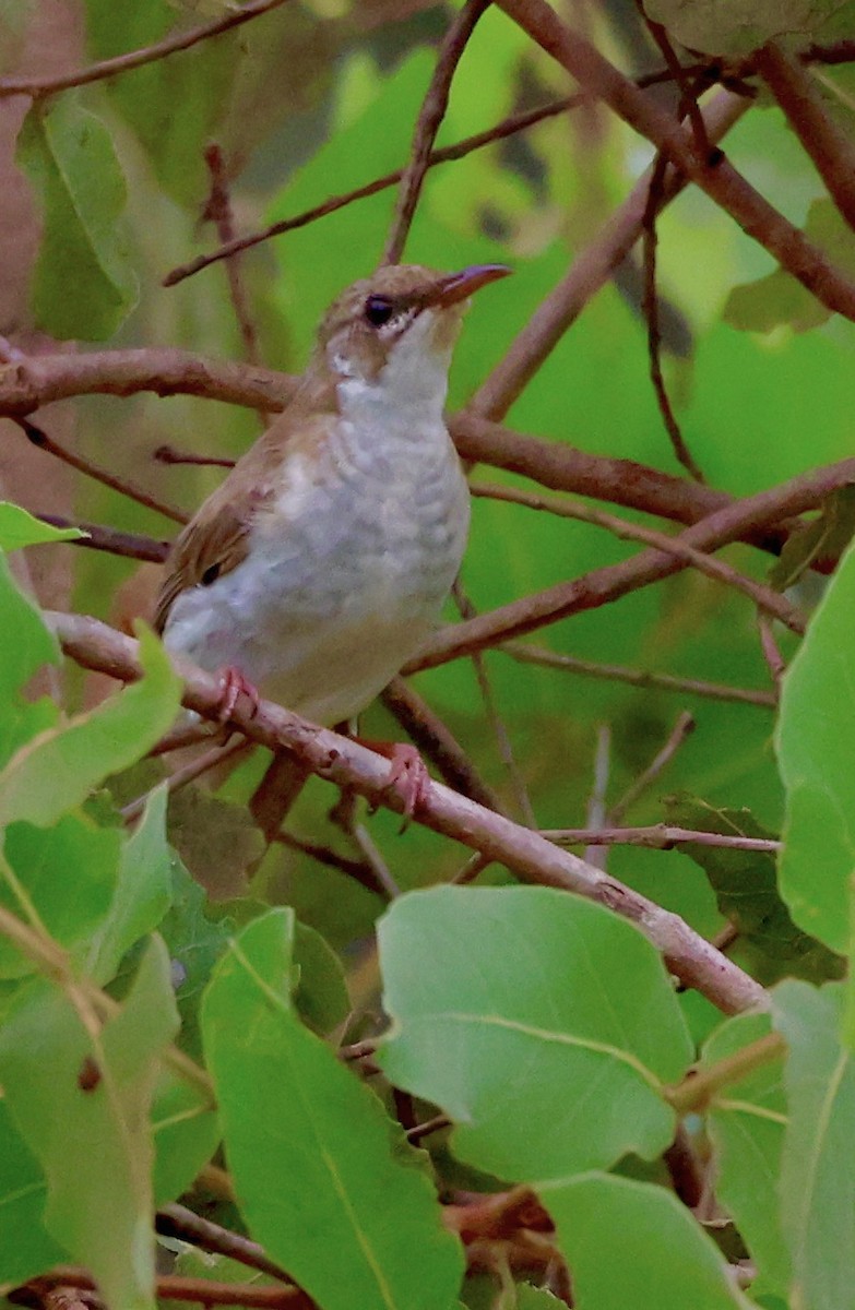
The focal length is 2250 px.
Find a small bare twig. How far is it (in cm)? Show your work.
Pixel: (656, 543)
Opposite edges: (475, 483), (805, 618)
Size in the image = √((805 − 475)² + (618 − 483)²) = 357 px
Physical size ≈ 8.1 cm
Distance from the camera = focal length × physical size ÷ size in the image = 2250 × 8.1 ÷ 357 = 51.1 cm
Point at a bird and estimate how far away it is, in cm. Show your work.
Pixel: (336, 516)
Opposite edges: (226, 721), (426, 269)
Size in the image = √((426 − 226)² + (721 − 269)²) = 494 px
Physical size ≈ 12.2 cm
Distance from the camera = focal length × physical size ÷ size in the image = 2250 × 12.2 ÷ 494 = 55.6 cm
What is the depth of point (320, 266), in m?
0.71
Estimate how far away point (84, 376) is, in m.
0.50
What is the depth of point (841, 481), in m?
0.51
